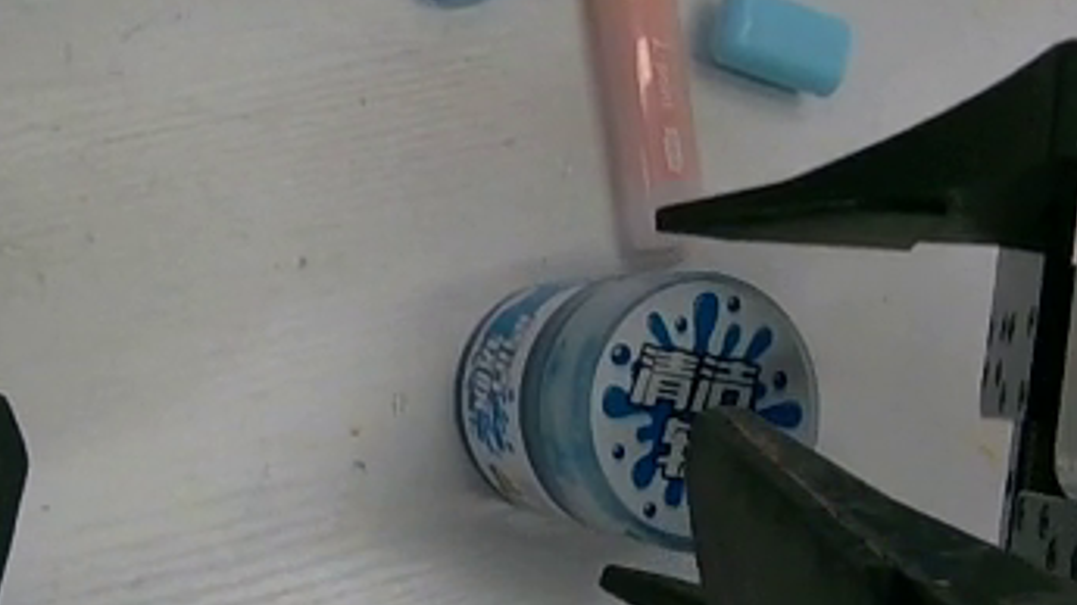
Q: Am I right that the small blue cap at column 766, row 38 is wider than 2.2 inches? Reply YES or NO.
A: NO
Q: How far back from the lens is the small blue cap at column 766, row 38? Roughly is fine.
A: 14 inches
